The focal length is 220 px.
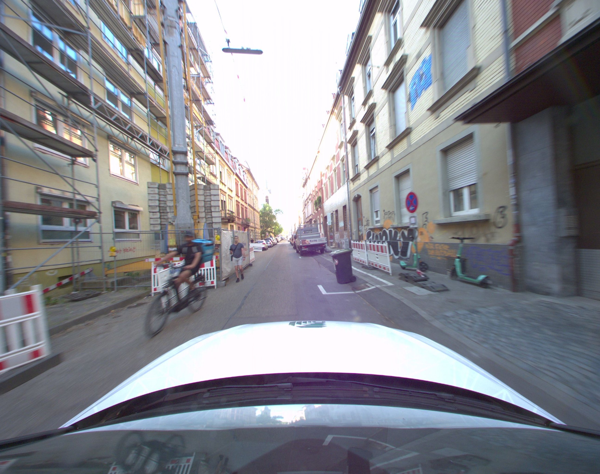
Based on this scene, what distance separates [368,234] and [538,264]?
8.92m

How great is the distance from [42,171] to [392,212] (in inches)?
485

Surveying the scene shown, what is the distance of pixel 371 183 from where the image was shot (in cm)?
1237

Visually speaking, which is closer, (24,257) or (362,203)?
(24,257)

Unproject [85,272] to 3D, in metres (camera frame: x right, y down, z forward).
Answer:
(-7.66, 1.28, 7.86)

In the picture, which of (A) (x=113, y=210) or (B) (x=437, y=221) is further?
(A) (x=113, y=210)

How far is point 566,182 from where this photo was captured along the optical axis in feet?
13.4

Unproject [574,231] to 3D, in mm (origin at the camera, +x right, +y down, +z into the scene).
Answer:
(4829, -76, 4008)

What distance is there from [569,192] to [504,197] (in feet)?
3.14

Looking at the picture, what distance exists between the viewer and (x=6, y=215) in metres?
5.69

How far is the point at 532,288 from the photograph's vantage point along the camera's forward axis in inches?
175

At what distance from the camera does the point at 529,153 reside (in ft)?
14.3

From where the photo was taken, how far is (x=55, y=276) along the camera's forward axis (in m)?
6.93

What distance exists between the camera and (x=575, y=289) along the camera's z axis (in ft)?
13.3

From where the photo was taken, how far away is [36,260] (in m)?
6.43

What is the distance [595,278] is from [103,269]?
12.2 metres

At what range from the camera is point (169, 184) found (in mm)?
10891

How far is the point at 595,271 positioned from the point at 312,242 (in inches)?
554

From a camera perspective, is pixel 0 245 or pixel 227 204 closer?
pixel 0 245

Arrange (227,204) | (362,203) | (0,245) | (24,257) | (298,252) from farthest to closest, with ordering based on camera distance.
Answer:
(227,204)
(298,252)
(362,203)
(24,257)
(0,245)

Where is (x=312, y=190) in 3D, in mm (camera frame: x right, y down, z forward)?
(1439, -7603, 38228)

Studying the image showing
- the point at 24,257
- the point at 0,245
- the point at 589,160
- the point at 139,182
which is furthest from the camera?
the point at 139,182

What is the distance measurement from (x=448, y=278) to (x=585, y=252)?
252cm
